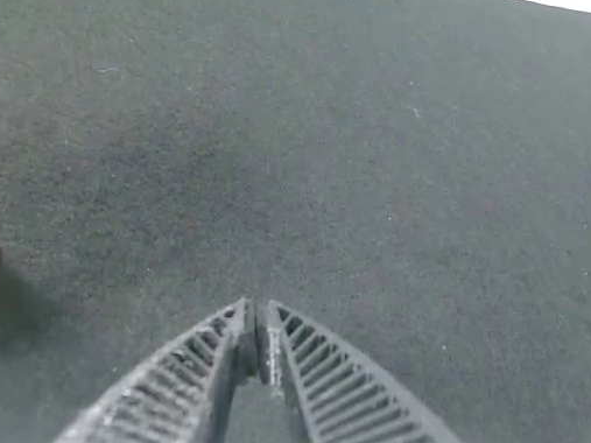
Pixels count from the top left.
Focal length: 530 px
> How far is it from the surface at (280, 245) over to the surface at (513, 184)? Give it in inches.
About 4.9 in
> The surface at (192, 14) is how far from the camera? Give it in inches.
About 11.6 in
> In this image, which is closer: the surface at (445, 347) or the surface at (340, 41)?
The surface at (445, 347)
